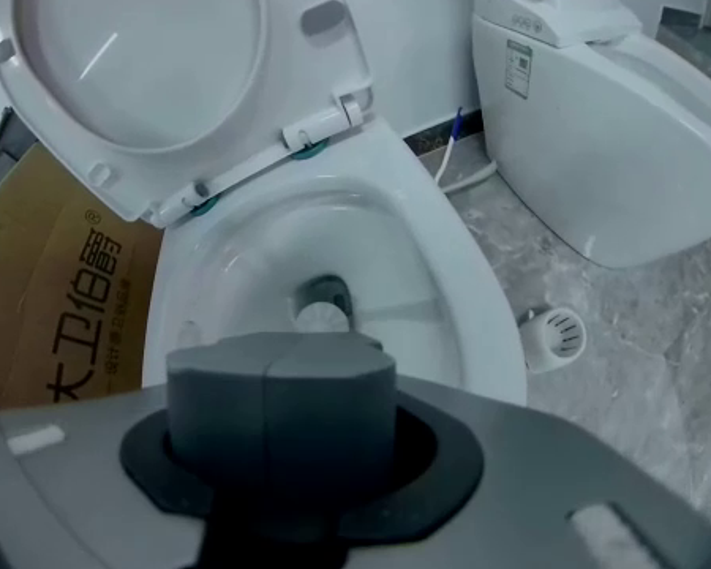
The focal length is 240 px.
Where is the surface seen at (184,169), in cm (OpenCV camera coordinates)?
(-19.6, -13.2, 20.9)

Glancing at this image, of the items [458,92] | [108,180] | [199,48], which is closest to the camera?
[199,48]

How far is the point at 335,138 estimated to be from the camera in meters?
0.249

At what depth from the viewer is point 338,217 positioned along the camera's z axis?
0.956 feet

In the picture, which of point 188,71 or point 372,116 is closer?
point 188,71

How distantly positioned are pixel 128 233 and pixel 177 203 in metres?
0.281

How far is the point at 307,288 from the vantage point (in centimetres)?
40.0

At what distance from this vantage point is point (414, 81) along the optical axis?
18.96 inches

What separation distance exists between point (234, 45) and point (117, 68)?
0.403 ft

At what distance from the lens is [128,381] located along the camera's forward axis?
0.288 meters

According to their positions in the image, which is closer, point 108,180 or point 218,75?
point 218,75

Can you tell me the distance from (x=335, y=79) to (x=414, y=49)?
0.444 meters

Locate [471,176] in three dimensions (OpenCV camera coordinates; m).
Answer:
(0.305, -0.263, 0.561)

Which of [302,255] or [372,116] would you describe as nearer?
[372,116]

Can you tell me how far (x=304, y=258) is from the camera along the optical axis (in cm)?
34.8

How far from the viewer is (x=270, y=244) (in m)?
0.315

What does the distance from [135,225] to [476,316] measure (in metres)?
0.612

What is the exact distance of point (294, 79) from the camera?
16.9 cm

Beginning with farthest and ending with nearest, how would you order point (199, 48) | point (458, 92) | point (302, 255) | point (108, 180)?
point (458, 92) → point (302, 255) → point (108, 180) → point (199, 48)

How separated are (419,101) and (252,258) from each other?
597 millimetres

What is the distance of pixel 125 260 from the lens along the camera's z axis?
13.29 inches

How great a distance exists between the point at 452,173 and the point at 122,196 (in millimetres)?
752

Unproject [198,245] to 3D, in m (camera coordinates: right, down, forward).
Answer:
(-0.199, -0.046, 0.258)
